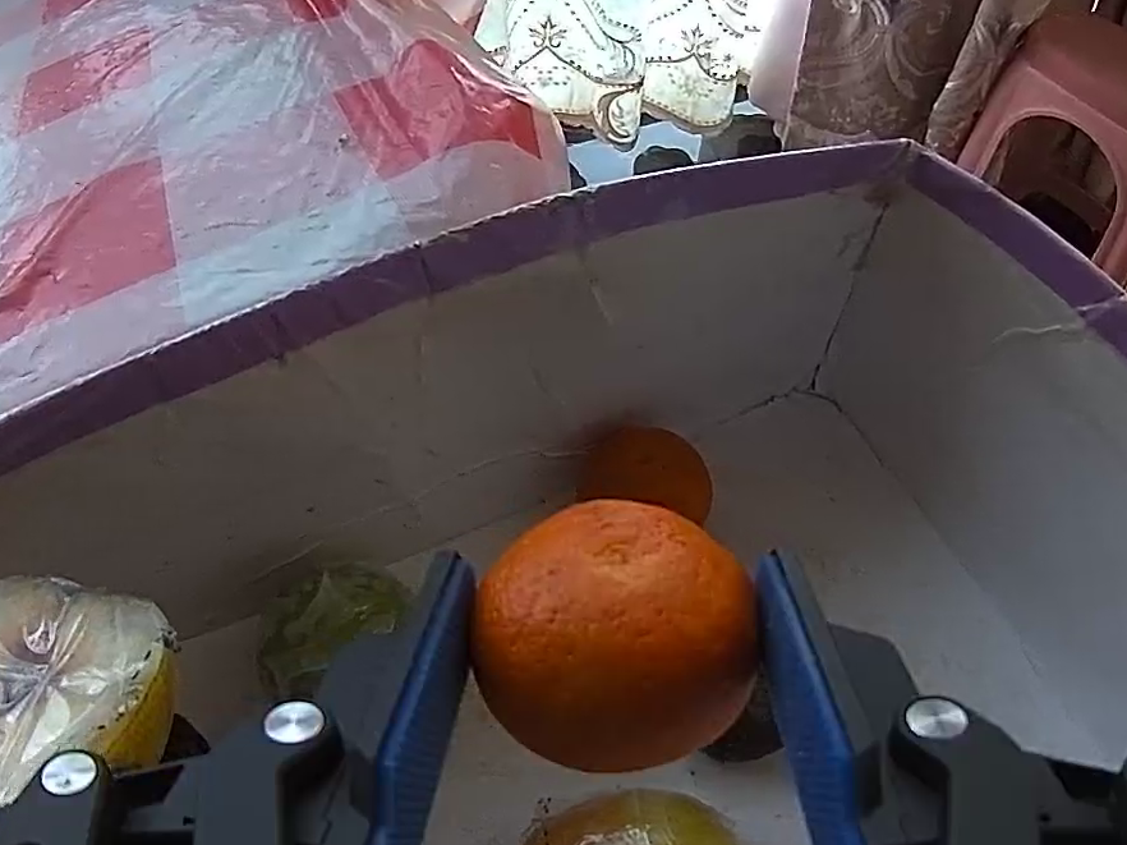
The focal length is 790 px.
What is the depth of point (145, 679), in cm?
11.3
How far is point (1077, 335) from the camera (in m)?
0.192
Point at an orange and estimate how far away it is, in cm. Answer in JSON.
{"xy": [611, 619], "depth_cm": 10.2}
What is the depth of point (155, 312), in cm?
16.1
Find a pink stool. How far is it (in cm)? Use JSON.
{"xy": [1080, 70], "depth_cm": 79.4}
